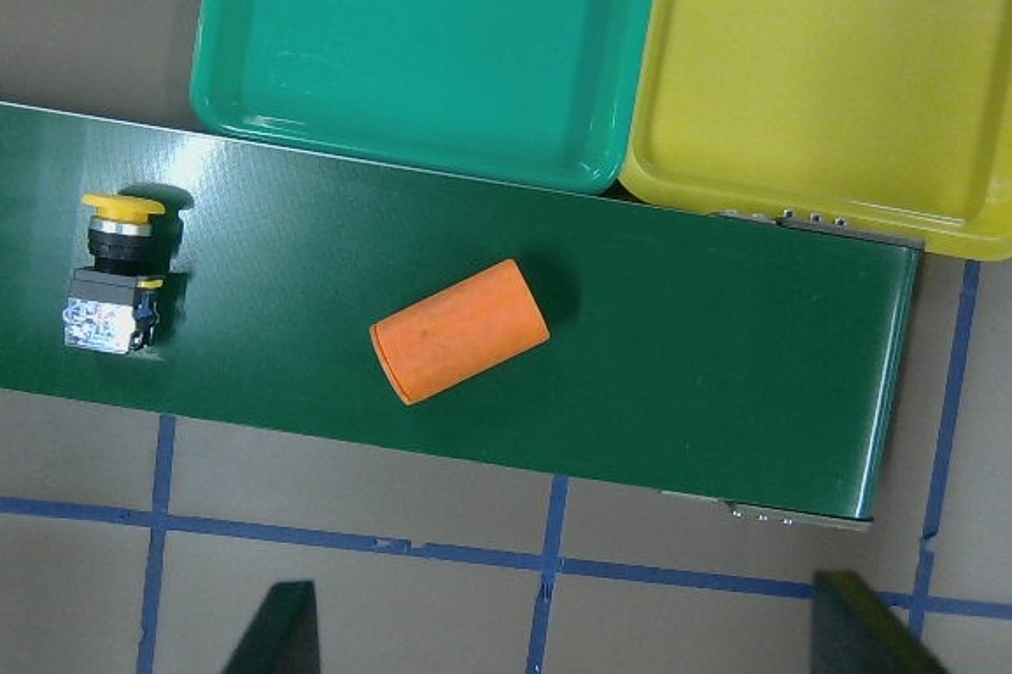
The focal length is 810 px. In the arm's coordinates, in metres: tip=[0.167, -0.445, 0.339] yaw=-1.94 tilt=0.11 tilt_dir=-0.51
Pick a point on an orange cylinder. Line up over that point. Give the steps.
Orange cylinder: at (478, 322)
Going straight down, the gripper lands at: (516, 410)
Gap right in the picture: about -0.017 m
Gap up in the picture: about 0.048 m
Picture right, in the arm's axes = (cos(yaw), sin(yaw)) = (cos(-1.94), sin(-1.94)) = (-0.361, -0.933)
Picture up, in the arm's axes = (-sin(yaw), cos(yaw)) = (0.933, -0.361)
Move = gap right * picture right + gap up * picture up = -0.017 * (-0.361, -0.933) + 0.048 * (0.933, -0.361) = (0.051, -0.001) m
Goal = tip + move = (0.167, -0.445) + (0.051, -0.001) = (0.218, -0.446) m
Length of the move = sqrt(0.051^2 + (-0.001)^2) = 0.051 m
Lined up to begin with (within 0.02 m)? 0.051 >= 0.02, so no
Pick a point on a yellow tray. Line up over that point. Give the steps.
Yellow tray: at (851, 55)
Going straight down, the gripper lands at: (516, 410)
Gap right in the picture: about 0.210 m
Gap up in the picture: about 0.201 m
Picture right, in the arm's axes = (cos(yaw), sin(yaw)) = (cos(-1.94), sin(-1.94)) = (-0.361, -0.933)
Picture up, in the arm's axes = (-sin(yaw), cos(yaw)) = (0.933, -0.361)
Move = gap right * picture right + gap up * picture up = 0.210 * (-0.361, -0.933) + 0.201 * (0.933, -0.361) = (0.112, -0.268) m
Goal = tip + move = (0.167, -0.445) + (0.112, -0.268) = (0.279, -0.713) m
Length of the move = sqrt(0.112^2 + (-0.268)^2) = 0.290 m
Lined up to begin with (within 0.02 m)? 0.290 >= 0.02, so no
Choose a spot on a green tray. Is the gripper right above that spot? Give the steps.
Green tray: at (435, 25)
Going straight down, the gripper lands at: (516, 410)
Gap right in the picture: about -0.040 m
Gap up in the picture: about 0.223 m
Picture right, in the arm's axes = (cos(yaw), sin(yaw)) = (cos(-1.94), sin(-1.94)) = (-0.361, -0.933)
Picture up, in the arm's axes = (-sin(yaw), cos(yaw)) = (0.933, -0.361)
Move = gap right * picture right + gap up * picture up = -0.040 * (-0.361, -0.933) + 0.223 * (0.933, -0.361) = (0.222, -0.043) m
Goal = tip + move = (0.167, -0.445) + (0.222, -0.043) = (0.389, -0.488) m
Length of the move = sqrt(0.222^2 + (-0.043)^2) = 0.226 m
Lined up (within 0.02 m)? 0.226 >= 0.02, so no
